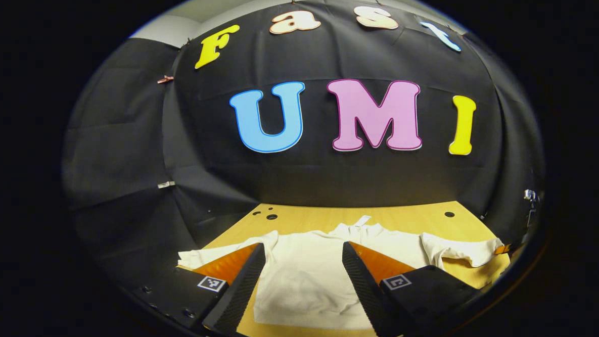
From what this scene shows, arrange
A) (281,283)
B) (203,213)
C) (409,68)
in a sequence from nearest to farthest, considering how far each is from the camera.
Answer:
(281,283) → (409,68) → (203,213)

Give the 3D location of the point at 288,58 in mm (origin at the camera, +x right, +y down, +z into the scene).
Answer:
(-47, -514, 519)

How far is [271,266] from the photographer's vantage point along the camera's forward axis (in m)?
0.374

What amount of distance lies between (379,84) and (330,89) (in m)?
0.187

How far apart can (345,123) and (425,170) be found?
0.411 metres

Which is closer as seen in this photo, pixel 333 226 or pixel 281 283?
pixel 281 283

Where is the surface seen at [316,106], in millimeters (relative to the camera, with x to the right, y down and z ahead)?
(63, -269, 573)

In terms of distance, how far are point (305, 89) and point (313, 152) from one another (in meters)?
0.293

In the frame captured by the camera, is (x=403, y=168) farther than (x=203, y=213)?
No

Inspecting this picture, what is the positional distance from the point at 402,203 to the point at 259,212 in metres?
0.702

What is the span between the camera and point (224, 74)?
60.0 centimetres

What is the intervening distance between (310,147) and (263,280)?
55.6cm

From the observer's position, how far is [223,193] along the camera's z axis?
2.821 feet

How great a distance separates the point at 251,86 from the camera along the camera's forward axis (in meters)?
0.596

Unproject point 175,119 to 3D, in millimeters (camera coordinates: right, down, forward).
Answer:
(-734, -337, 711)

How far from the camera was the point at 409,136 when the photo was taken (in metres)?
0.505

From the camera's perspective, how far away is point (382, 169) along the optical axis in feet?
1.951

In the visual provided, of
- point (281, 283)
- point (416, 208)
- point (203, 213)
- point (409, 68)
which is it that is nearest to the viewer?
point (281, 283)

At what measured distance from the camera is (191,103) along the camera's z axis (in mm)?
698

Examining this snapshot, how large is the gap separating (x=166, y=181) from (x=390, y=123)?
1.127 meters

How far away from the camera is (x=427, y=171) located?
53.1 centimetres

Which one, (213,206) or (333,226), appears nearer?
(333,226)

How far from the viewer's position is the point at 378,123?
1.732 feet
